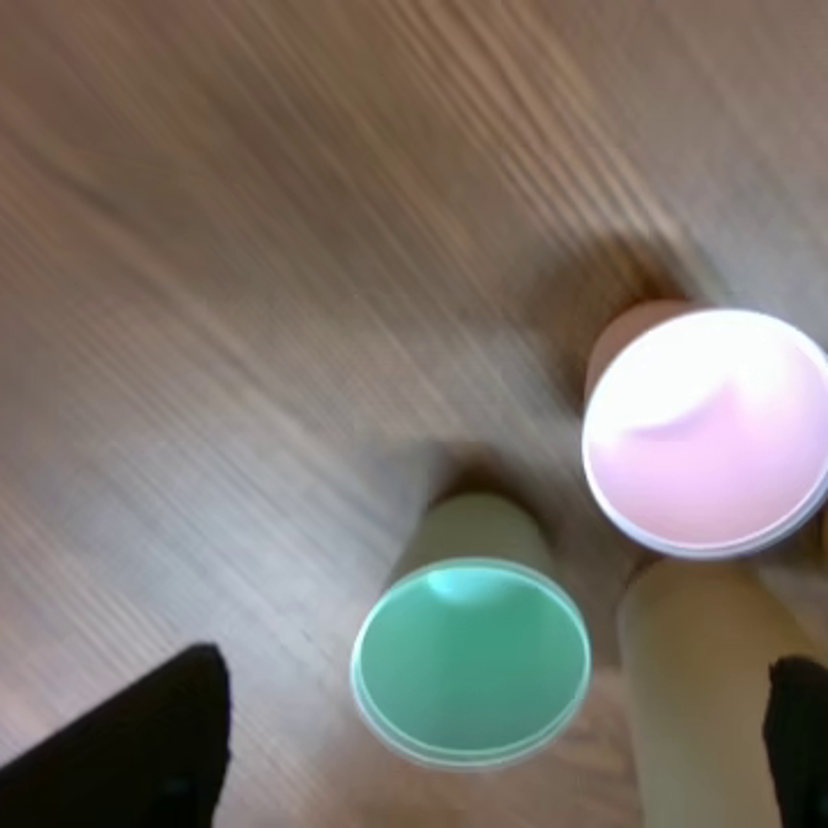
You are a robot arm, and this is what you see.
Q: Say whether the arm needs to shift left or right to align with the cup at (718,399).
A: That's right.
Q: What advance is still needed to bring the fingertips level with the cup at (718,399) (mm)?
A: About 147 millimetres along the axis.
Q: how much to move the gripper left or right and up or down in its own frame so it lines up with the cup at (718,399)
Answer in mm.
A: Move 69 millimetres right and 28 millimetres down.
